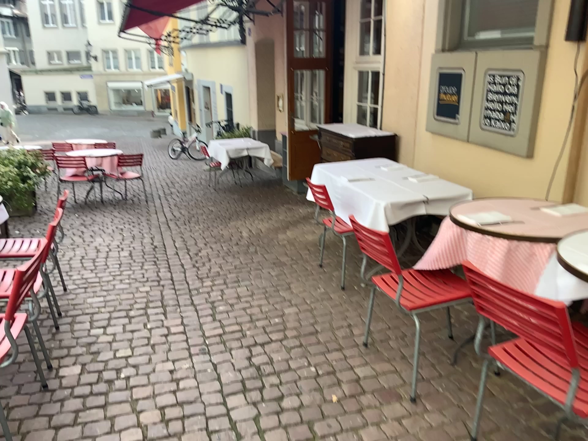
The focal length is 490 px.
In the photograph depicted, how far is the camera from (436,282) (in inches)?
95.4

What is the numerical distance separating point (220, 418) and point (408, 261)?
2.32 m

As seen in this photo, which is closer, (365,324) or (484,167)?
(365,324)

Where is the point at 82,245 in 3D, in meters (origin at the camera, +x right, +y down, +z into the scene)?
(-2.04, 0.25, 4.85)

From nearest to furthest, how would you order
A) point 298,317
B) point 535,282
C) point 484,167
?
point 535,282
point 298,317
point 484,167

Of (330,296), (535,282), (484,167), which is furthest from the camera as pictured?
(484,167)

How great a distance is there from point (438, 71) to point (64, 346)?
364 centimetres

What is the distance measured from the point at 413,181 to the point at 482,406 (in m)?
2.17

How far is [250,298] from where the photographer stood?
345 cm

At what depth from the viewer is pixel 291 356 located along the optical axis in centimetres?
262

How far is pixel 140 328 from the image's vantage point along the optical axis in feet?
9.84

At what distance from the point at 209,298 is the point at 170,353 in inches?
32.1

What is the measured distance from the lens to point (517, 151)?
348cm

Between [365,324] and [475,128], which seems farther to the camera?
[475,128]

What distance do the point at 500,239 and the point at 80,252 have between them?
150 inches

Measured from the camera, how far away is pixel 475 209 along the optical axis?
8.01ft

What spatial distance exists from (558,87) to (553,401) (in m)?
2.16

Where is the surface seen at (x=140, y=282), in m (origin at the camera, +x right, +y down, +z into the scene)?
(-1.17, 0.48, 3.84)

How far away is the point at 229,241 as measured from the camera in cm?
494

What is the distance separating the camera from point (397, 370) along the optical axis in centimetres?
243

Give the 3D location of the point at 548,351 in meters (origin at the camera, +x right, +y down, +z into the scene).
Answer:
(0.82, 0.41, 1.55)

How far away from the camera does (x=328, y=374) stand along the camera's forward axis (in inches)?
95.4
